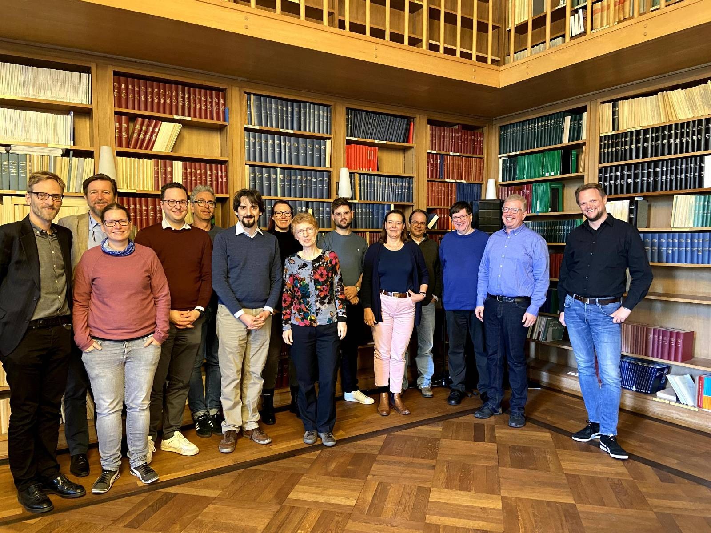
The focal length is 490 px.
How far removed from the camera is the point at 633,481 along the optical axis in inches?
105

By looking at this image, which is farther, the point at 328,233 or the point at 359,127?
the point at 359,127

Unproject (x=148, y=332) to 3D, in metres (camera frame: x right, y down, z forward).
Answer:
(-1.09, 0.35, 2.58)

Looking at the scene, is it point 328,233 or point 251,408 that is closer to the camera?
point 251,408

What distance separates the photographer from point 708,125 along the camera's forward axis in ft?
11.7

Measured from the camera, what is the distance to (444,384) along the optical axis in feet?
14.4

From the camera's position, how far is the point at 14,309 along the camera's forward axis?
2309 millimetres

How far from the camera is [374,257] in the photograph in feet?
11.7

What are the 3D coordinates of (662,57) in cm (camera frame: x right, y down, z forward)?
(215, -146, 344)

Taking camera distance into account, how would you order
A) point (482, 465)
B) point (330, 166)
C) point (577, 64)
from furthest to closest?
point (330, 166) > point (577, 64) > point (482, 465)

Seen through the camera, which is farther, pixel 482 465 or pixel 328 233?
pixel 328 233

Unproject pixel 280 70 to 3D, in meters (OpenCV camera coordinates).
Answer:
(-0.57, -1.48, 3.72)

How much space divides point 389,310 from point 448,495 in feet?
4.52

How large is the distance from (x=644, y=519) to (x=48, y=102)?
13.8 feet

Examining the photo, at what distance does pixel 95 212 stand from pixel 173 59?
141cm

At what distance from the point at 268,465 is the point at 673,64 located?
12.9 ft

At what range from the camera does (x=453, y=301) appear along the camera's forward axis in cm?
388

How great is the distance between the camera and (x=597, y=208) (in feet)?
10.0

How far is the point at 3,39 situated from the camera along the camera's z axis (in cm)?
314

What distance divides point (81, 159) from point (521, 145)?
3888mm

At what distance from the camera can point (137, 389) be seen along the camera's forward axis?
2.60 metres

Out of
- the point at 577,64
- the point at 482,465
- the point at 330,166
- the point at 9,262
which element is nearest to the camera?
the point at 9,262

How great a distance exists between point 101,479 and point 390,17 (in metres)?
4.40
